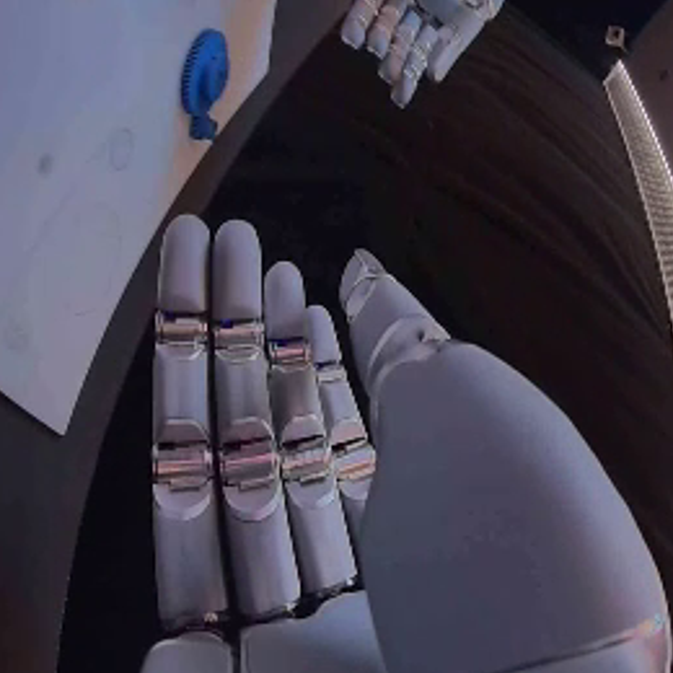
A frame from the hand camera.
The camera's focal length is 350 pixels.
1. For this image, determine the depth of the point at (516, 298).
Approx. 819 mm
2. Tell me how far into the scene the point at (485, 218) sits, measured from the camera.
Approx. 917 mm
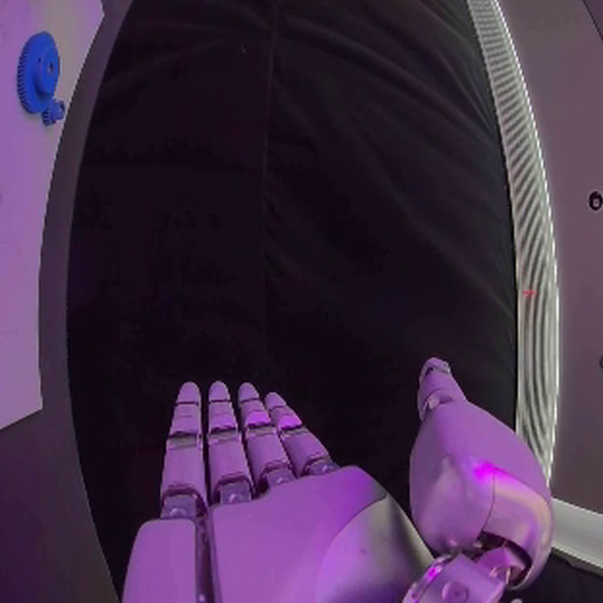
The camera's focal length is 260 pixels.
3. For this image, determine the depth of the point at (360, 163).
Approx. 710 mm
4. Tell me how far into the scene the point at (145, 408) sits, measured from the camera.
Approx. 506 mm
